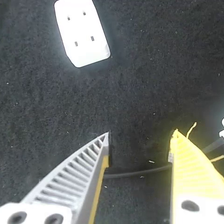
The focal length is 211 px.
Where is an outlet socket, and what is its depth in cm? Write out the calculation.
Pixel: (82, 32)
Edges: (61, 36), (100, 23)
Size in the image = sqrt((100 - 61)^2 + (36 - 23)^2) = 41 px
Physical size: about 2.9 cm
Distance = focal length * physical size / size in the image = 211 * 2.9 / 41 = 14.9 cm
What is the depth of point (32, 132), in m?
0.16
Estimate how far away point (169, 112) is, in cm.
16.4
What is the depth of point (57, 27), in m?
0.17
